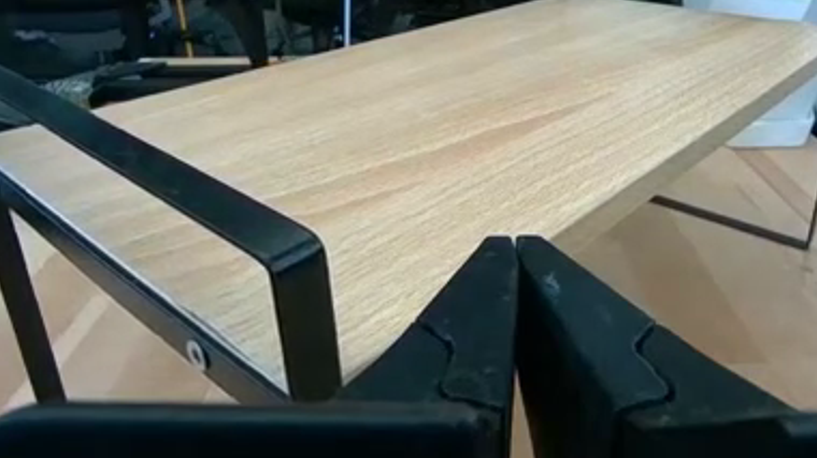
Distance from the claw tips to the tray near (461,138) is estimated at 13.3 centimetres.
